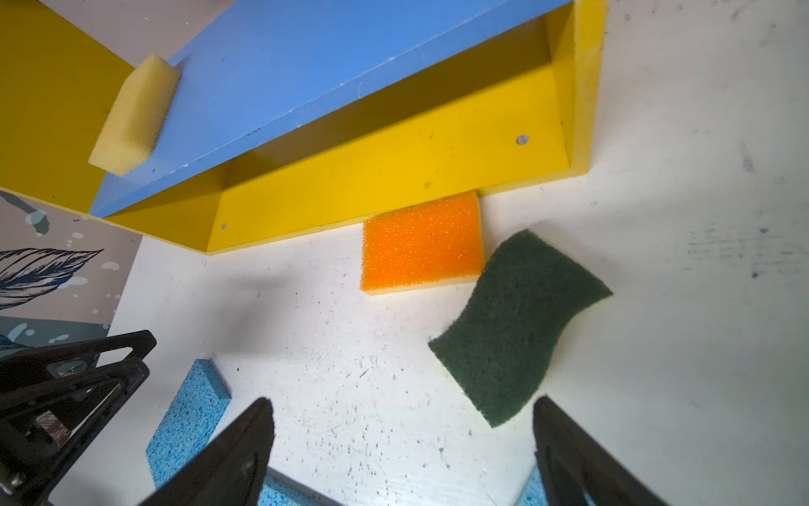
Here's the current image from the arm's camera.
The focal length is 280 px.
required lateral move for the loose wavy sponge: Right
